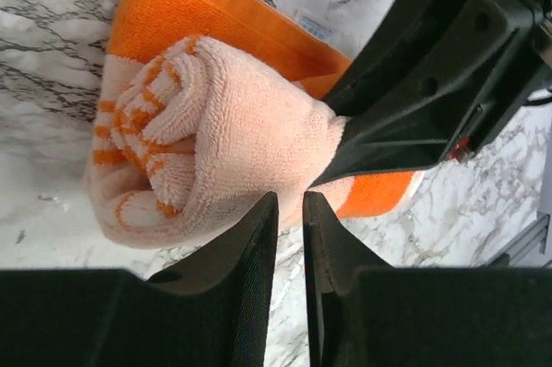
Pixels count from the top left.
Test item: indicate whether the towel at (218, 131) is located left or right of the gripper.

Left, that's it.

